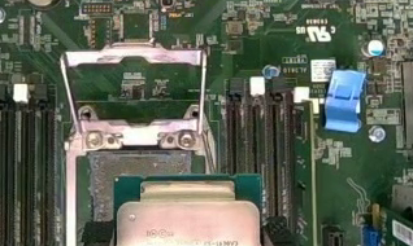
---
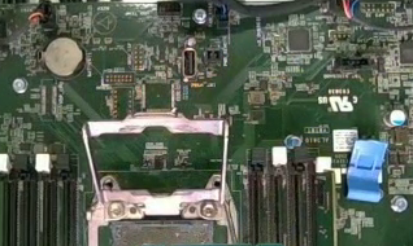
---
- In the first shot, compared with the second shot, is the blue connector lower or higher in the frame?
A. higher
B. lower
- A
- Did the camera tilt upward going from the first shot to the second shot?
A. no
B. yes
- B
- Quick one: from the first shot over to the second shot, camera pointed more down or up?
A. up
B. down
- A
